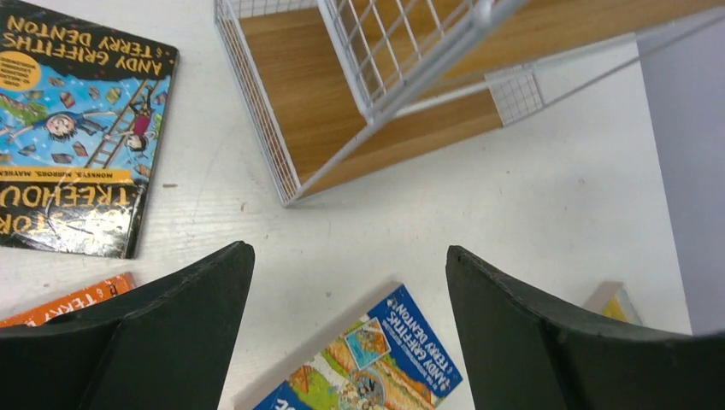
Q1. Please indicate whether the cartoon treehouse cover located at (86, 74) is to the right or left of the gripper jaws in the image.
A. left
B. right
A1. A

Q2. Estimate from the photo: is the blue book located at (384, 367) within 40 cm of the gripper's fingertips in a straight line?
A. No
B. Yes
A2. B

Q3. Considering only the image's vertical axis, to reach the cartoon treehouse cover located at (86, 74), which way does the blue book located at (384, 367) need to move?
A. up
B. down
A3. A

